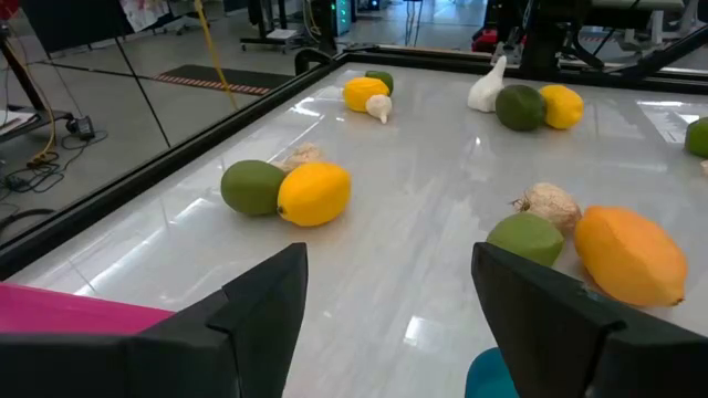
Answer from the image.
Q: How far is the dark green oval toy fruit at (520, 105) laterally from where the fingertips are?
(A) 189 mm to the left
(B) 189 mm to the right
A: (B) 189 mm to the right
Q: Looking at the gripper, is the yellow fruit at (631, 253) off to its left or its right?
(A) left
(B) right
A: (B) right
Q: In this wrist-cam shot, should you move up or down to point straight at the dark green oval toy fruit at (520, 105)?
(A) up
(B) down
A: (A) up
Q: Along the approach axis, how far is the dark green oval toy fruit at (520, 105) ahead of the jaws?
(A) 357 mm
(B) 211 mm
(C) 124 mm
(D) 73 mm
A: (A) 357 mm
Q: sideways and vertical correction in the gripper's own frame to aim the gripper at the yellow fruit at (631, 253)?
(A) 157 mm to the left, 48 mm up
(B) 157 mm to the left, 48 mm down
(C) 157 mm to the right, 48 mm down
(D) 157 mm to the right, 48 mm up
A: (C) 157 mm to the right, 48 mm down
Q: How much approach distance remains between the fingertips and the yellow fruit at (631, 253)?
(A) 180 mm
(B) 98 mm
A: (B) 98 mm
